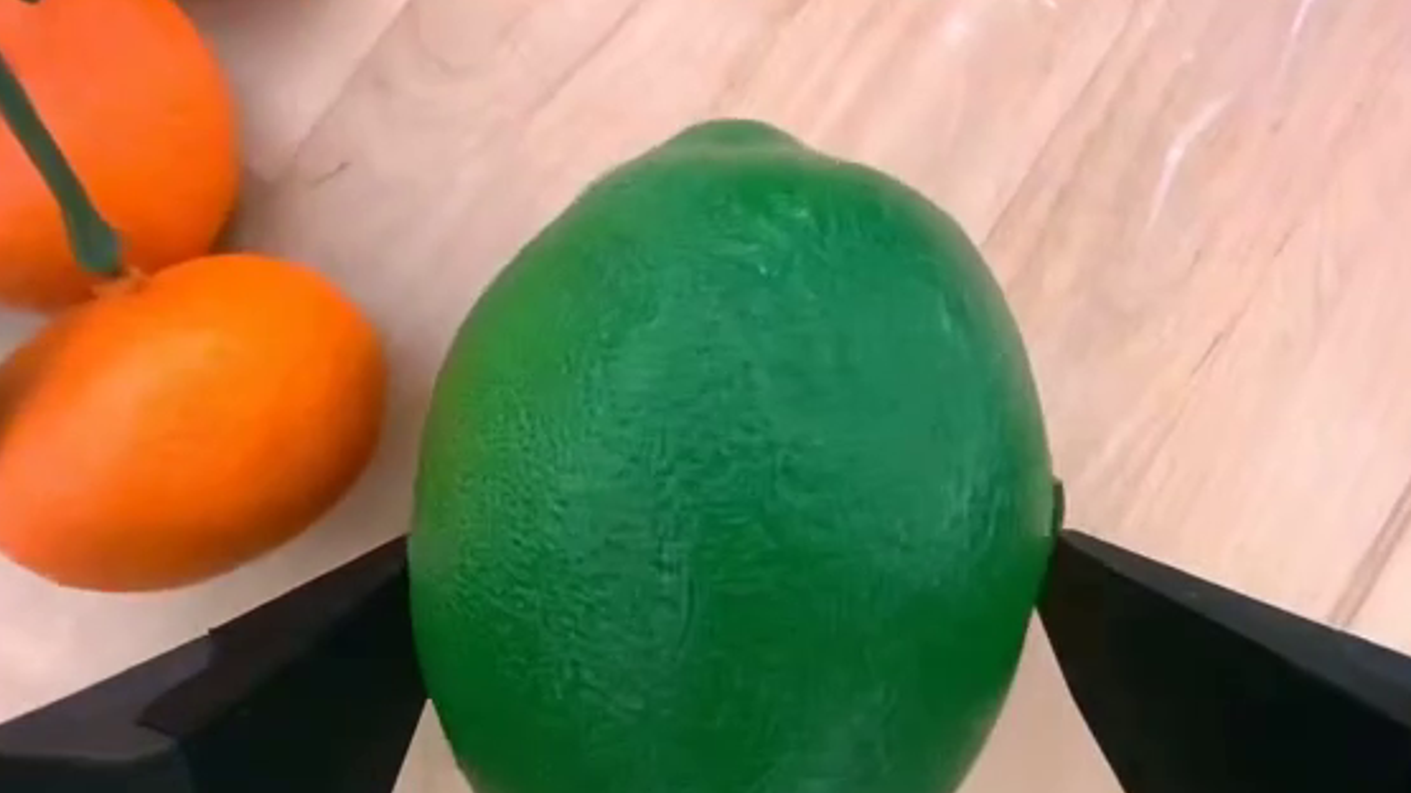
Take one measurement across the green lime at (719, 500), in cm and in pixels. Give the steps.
True span ≈ 6.5 cm
Opposite edges: (415, 500), (1053, 500)
Apparent span = 1053 - 415 = 638 px
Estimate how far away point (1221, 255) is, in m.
0.14
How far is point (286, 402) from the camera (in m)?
0.09
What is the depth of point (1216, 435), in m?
0.14
